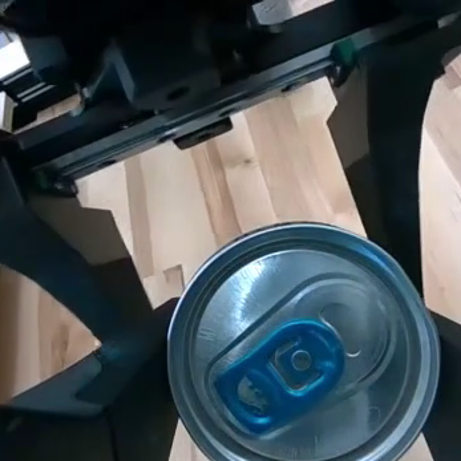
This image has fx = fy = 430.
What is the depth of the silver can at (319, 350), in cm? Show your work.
True size ≈ 5.1 cm
Endpoints: (169, 350), (439, 350)
Size in the image = 439 - 169 = 270 px
Distance = focal length * true size / size in the image = 430 * 5.1 / 270 = 8.1 cm
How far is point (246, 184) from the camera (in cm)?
37.2
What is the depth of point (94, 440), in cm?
5.2
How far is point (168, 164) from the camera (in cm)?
41.4
